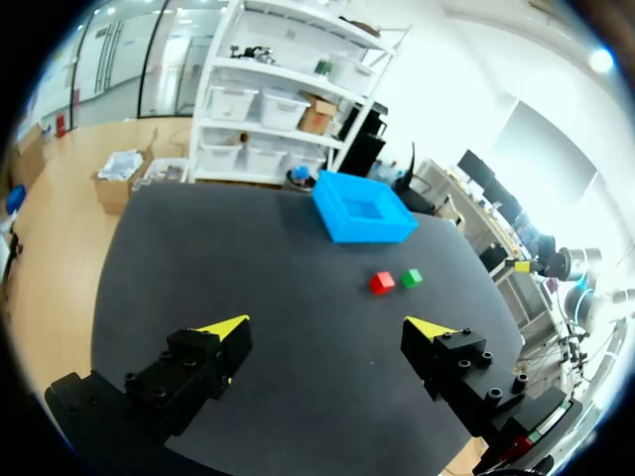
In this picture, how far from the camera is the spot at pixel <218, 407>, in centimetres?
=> 15.7 centimetres.
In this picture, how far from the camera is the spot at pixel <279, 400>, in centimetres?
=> 19.2 centimetres.
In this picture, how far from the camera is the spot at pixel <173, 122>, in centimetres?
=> 192.3 centimetres.
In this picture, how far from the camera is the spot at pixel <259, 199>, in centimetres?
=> 41.8 centimetres.
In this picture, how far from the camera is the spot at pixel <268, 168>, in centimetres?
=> 147.1 centimetres.
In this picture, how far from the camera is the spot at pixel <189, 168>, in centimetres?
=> 119.8 centimetres.
